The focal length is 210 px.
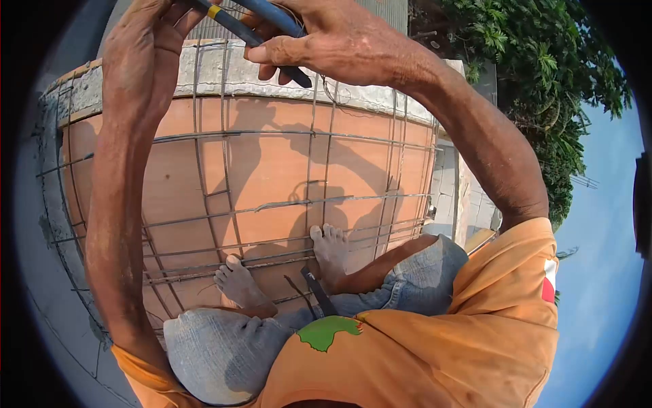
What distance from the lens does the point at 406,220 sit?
71.5 cm

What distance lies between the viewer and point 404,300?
0.238 meters

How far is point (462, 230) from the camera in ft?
3.277

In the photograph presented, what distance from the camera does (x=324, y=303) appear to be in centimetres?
40.9

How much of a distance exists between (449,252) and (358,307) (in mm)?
174

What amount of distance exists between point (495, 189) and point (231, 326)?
0.298 m

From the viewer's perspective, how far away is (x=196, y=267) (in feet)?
1.285

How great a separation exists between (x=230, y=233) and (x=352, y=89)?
43.1cm

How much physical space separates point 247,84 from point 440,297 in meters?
0.457

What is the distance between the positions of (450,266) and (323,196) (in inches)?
13.77

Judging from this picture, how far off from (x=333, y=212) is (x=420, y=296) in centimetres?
35.3

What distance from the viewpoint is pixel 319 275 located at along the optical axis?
1.893 feet

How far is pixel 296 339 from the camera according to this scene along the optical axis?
0.657ft

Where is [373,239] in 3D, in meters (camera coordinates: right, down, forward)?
(0.132, 0.115, 0.664)

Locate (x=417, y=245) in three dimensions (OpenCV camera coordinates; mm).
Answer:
(117, 56, 269)

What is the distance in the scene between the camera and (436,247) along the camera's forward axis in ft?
0.753

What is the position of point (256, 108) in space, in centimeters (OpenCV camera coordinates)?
(-15.3, -19.3, 36.8)

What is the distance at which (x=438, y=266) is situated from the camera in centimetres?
21.7

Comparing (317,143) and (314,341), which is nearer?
(314,341)
